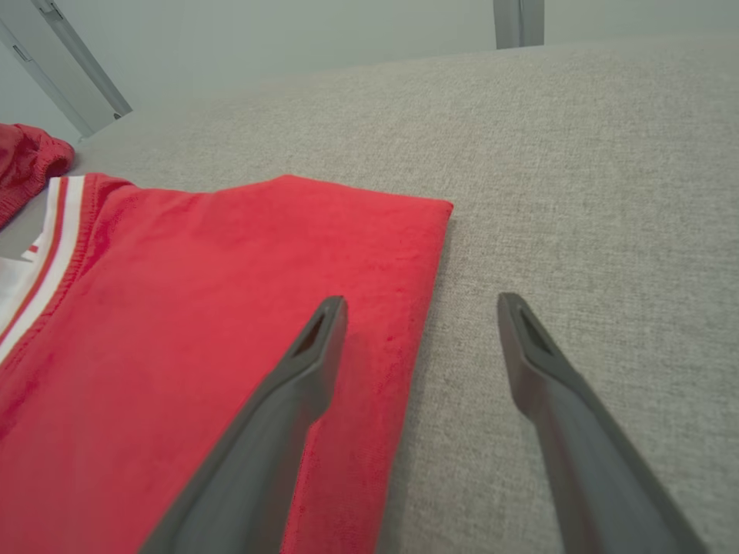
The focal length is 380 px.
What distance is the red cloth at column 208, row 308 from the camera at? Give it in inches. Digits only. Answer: 6
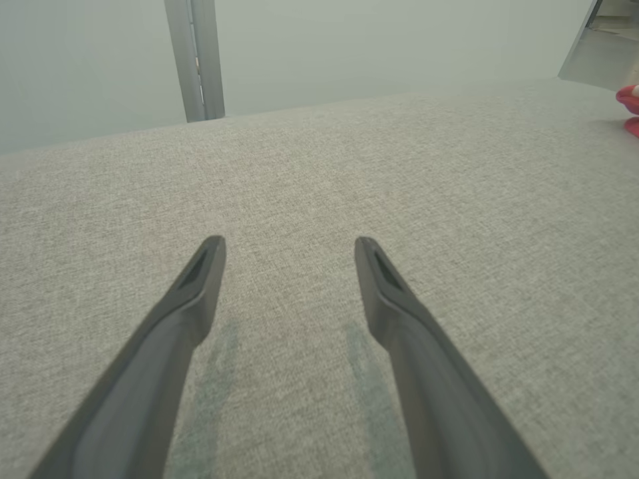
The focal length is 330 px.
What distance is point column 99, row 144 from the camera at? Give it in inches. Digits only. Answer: 9
